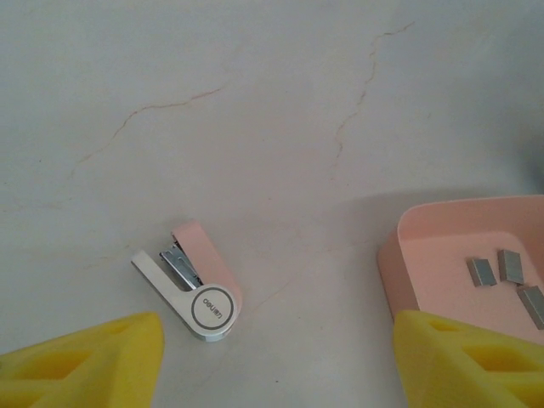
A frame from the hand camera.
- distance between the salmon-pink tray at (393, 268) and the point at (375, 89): 17 centimetres
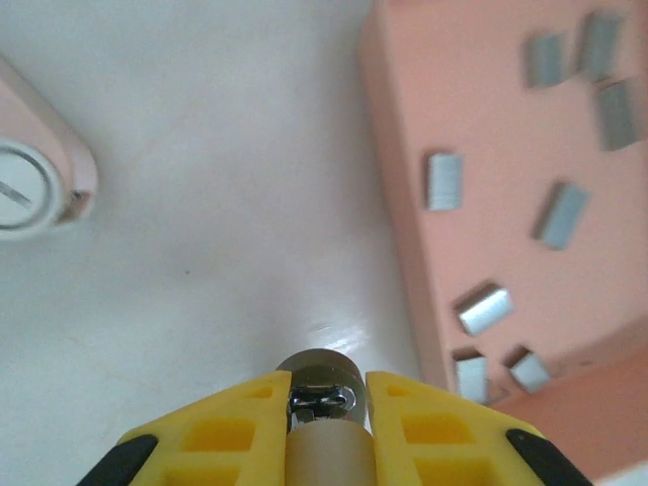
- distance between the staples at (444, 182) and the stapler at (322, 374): 9 centimetres
